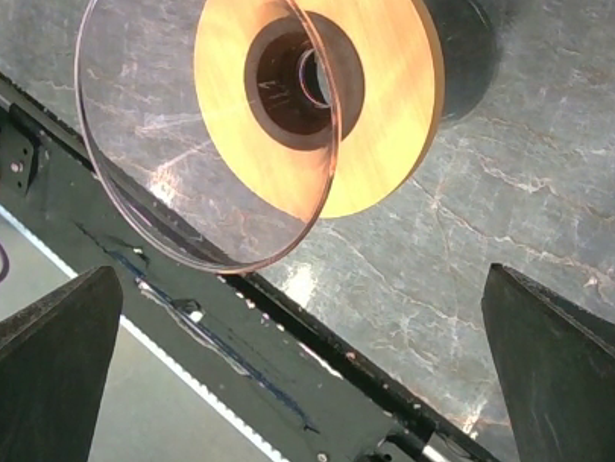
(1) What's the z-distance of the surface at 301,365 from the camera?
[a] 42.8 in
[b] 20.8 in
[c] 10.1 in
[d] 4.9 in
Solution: [b] 20.8 in
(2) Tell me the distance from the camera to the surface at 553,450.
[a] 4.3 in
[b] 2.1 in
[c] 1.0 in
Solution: [a] 4.3 in
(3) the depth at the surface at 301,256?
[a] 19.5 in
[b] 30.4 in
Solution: [a] 19.5 in
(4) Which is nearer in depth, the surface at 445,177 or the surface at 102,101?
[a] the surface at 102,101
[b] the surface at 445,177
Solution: [a] the surface at 102,101
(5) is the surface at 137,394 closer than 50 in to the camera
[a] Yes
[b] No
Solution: [a] Yes
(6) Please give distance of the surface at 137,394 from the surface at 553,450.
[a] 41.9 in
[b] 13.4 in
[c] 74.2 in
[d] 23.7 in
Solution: [d] 23.7 in
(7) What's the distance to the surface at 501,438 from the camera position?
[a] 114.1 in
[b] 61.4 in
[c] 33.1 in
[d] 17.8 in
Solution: [d] 17.8 in
